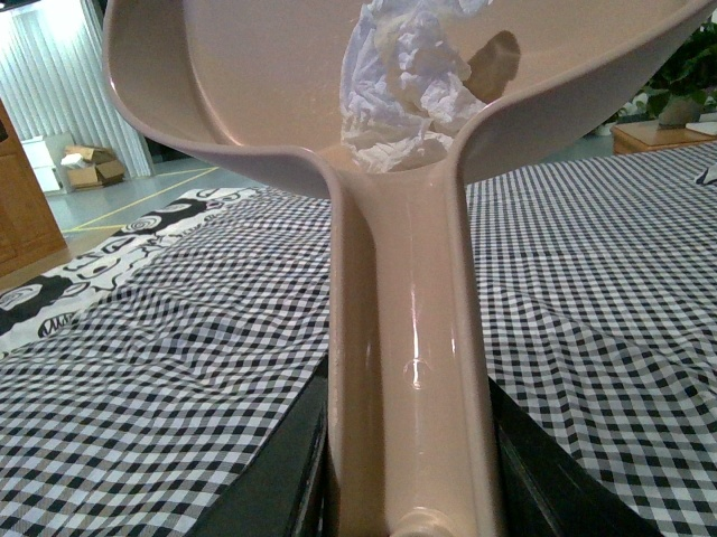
Which one is deeper in the image, the trash at (398, 84) or the pink dustpan at (409, 337)? -> trash
Give me the range from the camera to the spot at (105, 434). [millimetres] Leave out the unit. -> 427
Is the camera more than 270 mm away from the spot at (596, 366)? Yes or no? -> Yes.
whats closer to the camera the spot at (561, 252) or the spot at (514, 64) -> spot at (514, 64)
How much distance separates the camera from the spot at (303, 264), in millimetres? Leave out the unit. -> 745
Which lies at a shorter distance from the camera: the spot at (499, 482) or the spot at (184, 388)? -> spot at (499, 482)
Say how far the spot at (499, 482) is from the pink dustpan at (409, 337). [millimetres] Leave out the unit. -> 32
Straight-line distance, the spot at (105, 434) to the trash at (398, 84), in millimetres? Leave out the unit. -> 439
